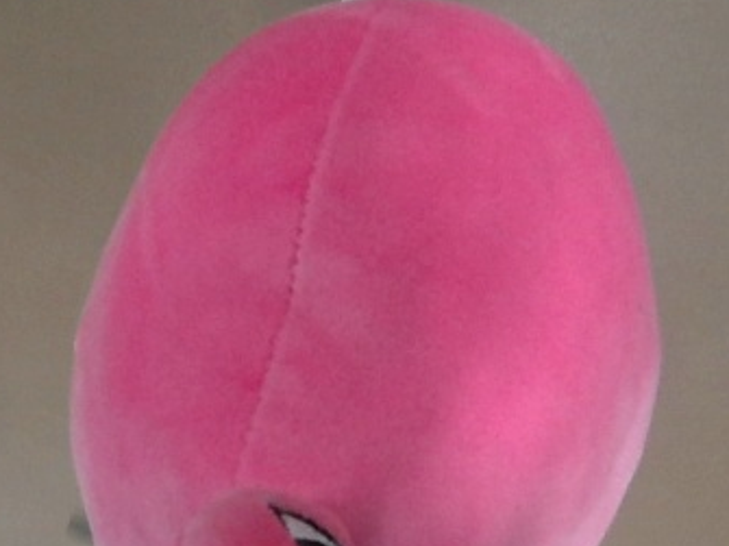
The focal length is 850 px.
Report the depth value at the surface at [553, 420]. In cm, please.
Approximately 15.4 centimetres
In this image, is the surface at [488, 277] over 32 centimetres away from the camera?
No
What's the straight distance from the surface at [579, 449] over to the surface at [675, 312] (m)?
Approximately 0.475 metres
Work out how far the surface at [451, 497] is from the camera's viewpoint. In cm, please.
Approximately 14.3 centimetres
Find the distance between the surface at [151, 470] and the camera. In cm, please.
Approximately 15.0 centimetres
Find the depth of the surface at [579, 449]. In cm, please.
Approximately 15.8 centimetres
